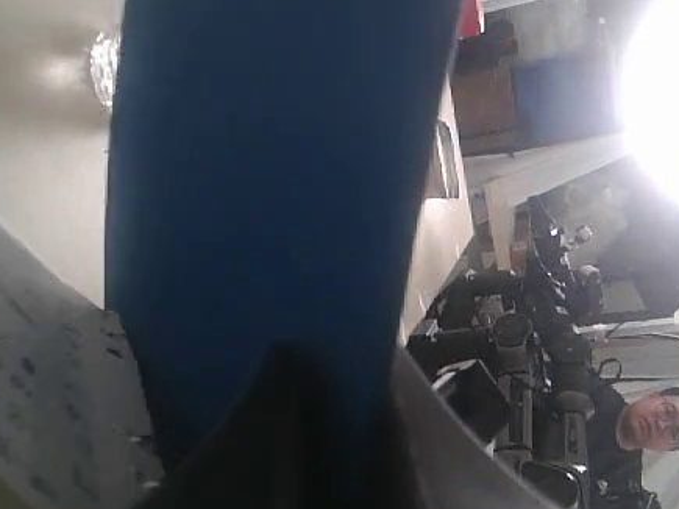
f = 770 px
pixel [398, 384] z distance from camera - 0.105m
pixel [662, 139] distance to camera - 2.998m
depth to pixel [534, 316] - 1.065m
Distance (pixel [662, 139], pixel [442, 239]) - 1.905m
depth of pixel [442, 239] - 1.474m
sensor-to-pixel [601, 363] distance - 1.010m
